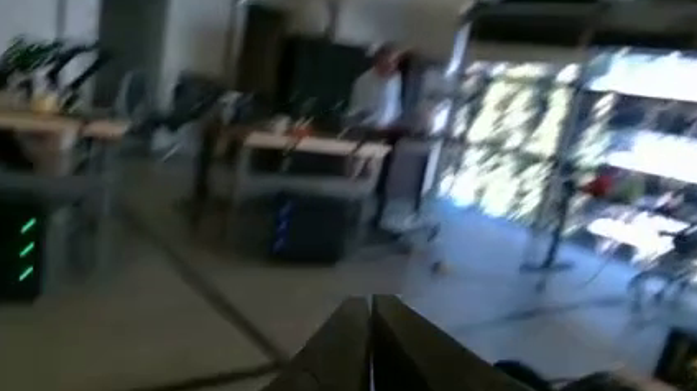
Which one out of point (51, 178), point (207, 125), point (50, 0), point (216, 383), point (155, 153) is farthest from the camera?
point (155, 153)

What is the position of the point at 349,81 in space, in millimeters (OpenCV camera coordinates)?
(2, -870, 4146)

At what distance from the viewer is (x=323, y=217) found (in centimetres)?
389.2

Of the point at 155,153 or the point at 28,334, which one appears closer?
the point at 28,334

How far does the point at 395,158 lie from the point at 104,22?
2.780 m

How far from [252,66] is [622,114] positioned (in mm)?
3212

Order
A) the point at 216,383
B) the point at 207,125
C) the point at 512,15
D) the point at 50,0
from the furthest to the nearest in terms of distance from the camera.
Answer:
1. the point at 512,15
2. the point at 50,0
3. the point at 207,125
4. the point at 216,383

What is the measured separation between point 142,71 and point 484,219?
358.2 cm

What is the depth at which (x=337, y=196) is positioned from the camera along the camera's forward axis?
396.9 cm

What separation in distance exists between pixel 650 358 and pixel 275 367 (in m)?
2.335

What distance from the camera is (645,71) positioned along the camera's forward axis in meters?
4.732

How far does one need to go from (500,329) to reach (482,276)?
0.954 m

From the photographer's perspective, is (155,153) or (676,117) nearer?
(676,117)

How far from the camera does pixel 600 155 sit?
4.852 m

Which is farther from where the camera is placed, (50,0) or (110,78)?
(110,78)

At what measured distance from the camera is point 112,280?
9.640 feet

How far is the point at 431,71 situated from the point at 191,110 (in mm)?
2297

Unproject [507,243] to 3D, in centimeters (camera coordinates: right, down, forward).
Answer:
(152.8, 47.4, 519.1)

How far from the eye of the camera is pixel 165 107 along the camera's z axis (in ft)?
15.692

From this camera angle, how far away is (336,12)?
5.349 m

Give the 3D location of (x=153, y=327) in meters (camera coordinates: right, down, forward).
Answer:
(-0.948, 0.644, 2.514)

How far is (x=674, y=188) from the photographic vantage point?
435.7 cm

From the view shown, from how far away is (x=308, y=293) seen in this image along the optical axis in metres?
3.277
